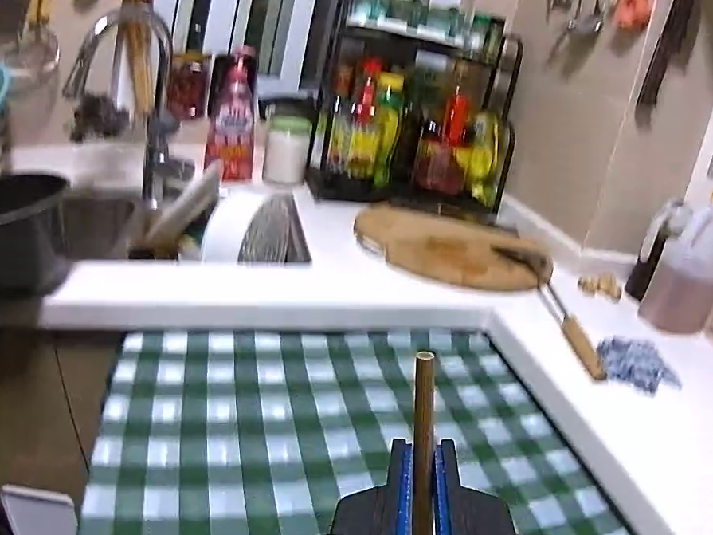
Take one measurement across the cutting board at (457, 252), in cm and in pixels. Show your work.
Real size ≈ 29.6 cm
Endpoints: (354, 227), (529, 270)
Size in the image = √((529 - 354)² + (270 - 227)²) = 180 px
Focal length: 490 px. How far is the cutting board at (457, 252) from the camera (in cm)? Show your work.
Distance from the camera = focal length × real size / size in the image = 490 × 29.6 / 180 = 80.6 cm
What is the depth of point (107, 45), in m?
0.737
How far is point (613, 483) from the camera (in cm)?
44.5
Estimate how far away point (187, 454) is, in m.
0.399
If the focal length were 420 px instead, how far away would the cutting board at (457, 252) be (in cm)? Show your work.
Distance from the camera = focal length × real size / size in the image = 420 × 29.6 / 180 = 69.1 cm
